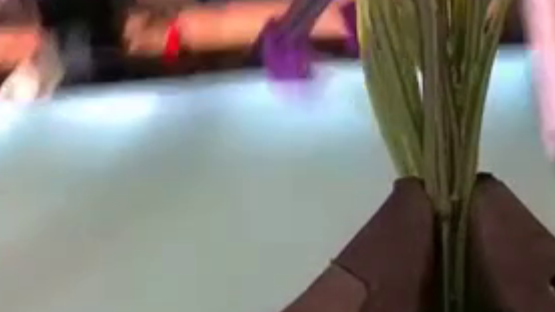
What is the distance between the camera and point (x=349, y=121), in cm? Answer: About 50.2cm from the camera.
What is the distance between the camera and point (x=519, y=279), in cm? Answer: About 6.9cm from the camera.
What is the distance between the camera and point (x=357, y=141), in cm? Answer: About 48.1cm from the camera.
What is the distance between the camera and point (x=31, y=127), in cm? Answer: About 57.1cm from the camera.
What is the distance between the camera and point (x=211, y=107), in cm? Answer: About 54.8cm from the camera.
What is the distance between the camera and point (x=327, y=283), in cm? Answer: About 7.1cm from the camera.
